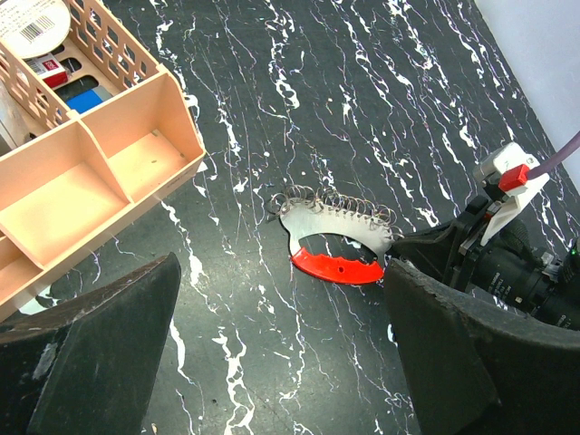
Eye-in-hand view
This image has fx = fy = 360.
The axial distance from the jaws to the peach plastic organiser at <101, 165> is 12.6 cm.
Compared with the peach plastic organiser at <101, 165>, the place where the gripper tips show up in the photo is lower.
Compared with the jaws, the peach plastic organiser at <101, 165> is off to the left.
